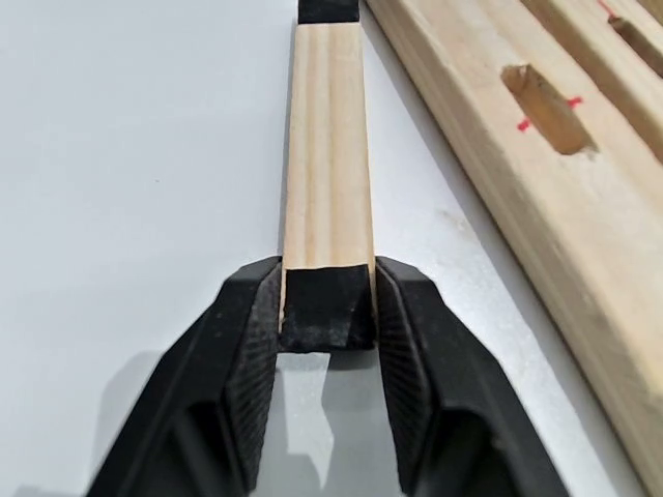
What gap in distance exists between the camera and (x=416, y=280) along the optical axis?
7.6 centimetres

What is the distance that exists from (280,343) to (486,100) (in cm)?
10.8

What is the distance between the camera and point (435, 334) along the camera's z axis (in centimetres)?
6.3

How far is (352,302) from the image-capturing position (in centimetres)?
9.1

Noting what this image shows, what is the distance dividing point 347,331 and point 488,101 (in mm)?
94

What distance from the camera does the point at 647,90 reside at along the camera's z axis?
113 mm

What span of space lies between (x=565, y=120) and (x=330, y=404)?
12.5cm

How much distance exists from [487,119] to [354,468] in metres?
0.12

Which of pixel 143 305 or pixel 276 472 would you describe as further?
pixel 143 305

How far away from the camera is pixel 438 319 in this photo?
66mm

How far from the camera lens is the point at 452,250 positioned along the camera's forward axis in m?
0.11

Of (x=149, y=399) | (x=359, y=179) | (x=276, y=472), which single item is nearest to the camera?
(x=149, y=399)

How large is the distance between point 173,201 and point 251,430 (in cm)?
9.2

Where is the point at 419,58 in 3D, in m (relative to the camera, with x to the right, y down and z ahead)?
(0.038, -0.084, 0.134)

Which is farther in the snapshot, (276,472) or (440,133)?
(440,133)

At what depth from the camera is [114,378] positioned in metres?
0.10

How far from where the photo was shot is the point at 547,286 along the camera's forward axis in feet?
0.31

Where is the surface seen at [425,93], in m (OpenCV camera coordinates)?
(0.041, -0.070, 0.135)

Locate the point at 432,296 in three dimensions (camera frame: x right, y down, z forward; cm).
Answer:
(2.3, 0.9, 7.1)

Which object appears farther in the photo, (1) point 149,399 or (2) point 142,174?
(2) point 142,174

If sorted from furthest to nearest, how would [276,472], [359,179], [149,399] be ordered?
[359,179] → [276,472] → [149,399]

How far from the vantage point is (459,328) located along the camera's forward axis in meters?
0.06

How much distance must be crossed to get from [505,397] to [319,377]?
0.06m
